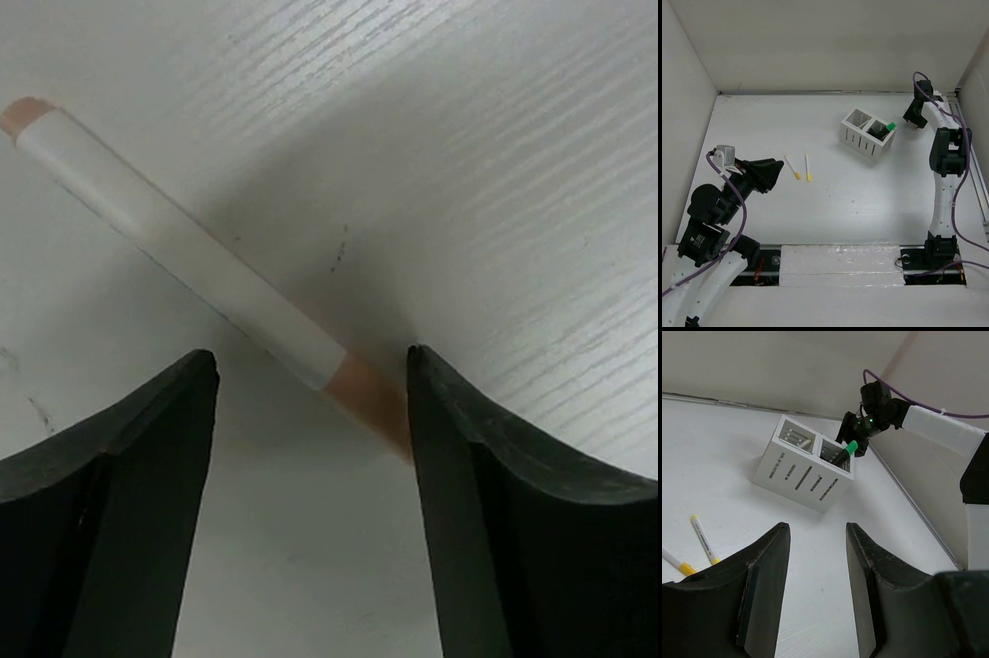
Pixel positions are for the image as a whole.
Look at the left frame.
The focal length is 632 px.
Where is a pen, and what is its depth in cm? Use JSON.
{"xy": [190, 260], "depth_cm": 14.9}
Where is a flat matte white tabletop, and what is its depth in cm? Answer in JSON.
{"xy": [585, 116], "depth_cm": 13.4}
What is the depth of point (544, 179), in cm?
13.8
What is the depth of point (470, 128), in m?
0.137
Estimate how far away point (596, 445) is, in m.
0.156
